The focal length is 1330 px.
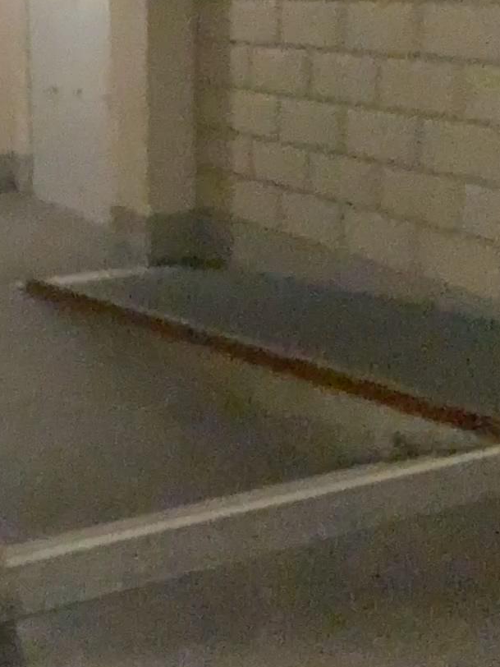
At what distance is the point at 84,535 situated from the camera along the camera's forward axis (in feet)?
11.4

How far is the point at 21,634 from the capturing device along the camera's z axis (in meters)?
3.13

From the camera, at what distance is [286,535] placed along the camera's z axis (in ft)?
12.0

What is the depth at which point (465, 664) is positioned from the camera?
3.07 meters

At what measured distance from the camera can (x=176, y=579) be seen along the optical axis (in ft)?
11.2

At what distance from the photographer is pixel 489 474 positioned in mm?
4057
